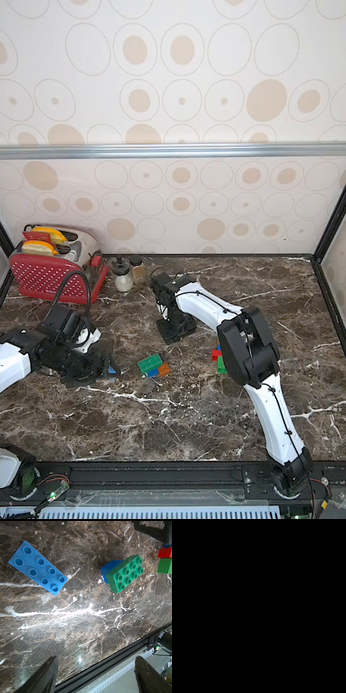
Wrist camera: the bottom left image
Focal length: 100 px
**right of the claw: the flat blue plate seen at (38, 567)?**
nope

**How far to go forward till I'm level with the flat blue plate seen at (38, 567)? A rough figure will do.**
approx. 0.07 meters

